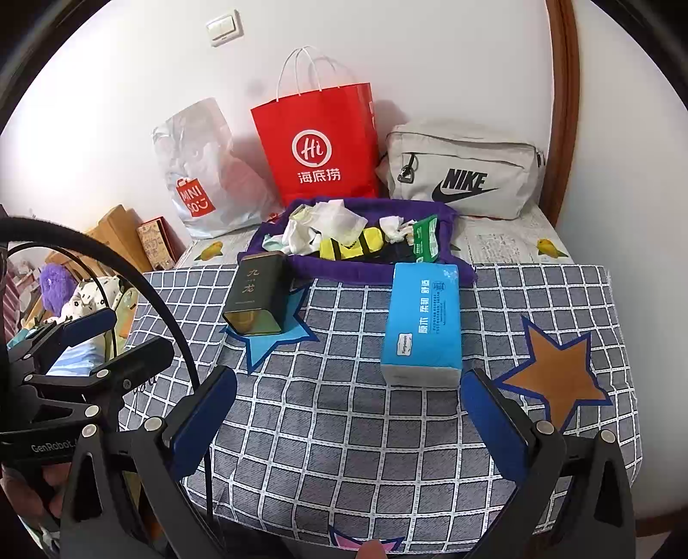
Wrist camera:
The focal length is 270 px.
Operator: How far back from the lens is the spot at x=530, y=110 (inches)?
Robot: roughly 16.8 in
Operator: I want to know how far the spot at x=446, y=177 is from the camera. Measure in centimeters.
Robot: roughly 46.2 cm
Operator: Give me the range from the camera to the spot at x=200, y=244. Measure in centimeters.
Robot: roughly 60.0 cm
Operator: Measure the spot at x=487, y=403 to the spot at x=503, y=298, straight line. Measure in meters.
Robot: roughly 0.330 m
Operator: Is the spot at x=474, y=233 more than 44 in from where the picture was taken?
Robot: no
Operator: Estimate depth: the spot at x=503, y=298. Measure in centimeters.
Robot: roughly 35.4 cm
